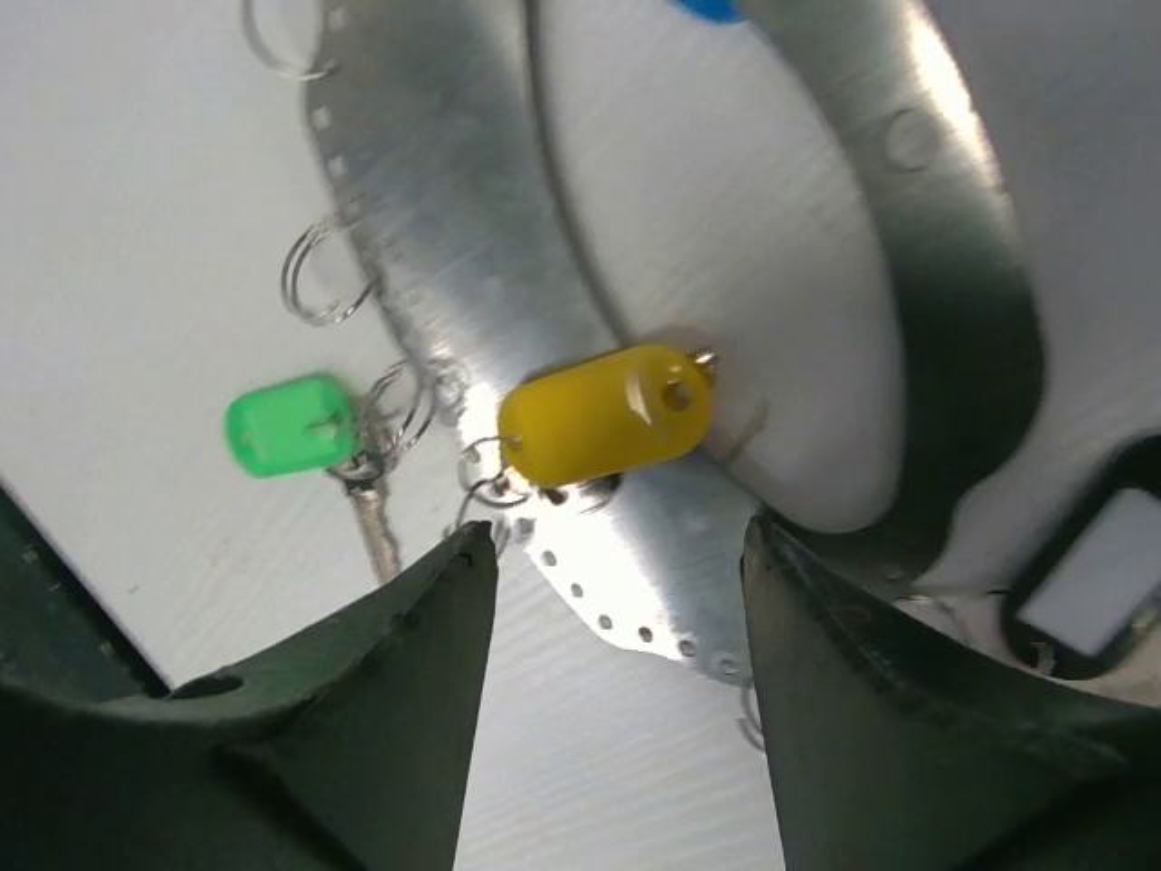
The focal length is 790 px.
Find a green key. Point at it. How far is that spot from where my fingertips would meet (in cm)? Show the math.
Where the fingertips would meet: at (617, 536), depth ≈ 14.9 cm
Green key: at (291, 427), depth ≈ 19.5 cm
Forward = object depth - fingertip depth = 19.5 - 14.9 = 4.6 cm
Right of the fingertips ≈ -8.2 cm
Down from the fingertips ≈ -2.2 cm
Total distance = √(forward² + right² + down²) = √(4.6² + (-8.2)² + (-2.2)²) = 9.7 cm
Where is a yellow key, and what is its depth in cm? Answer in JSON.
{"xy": [608, 414], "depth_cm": 14.8}
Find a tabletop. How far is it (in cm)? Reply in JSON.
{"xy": [39, 218], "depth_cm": 21.6}
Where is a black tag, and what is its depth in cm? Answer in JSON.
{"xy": [1132, 538], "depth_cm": 12.9}
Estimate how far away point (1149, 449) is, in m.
0.124
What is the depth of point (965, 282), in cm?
12.6
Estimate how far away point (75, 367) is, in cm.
23.3
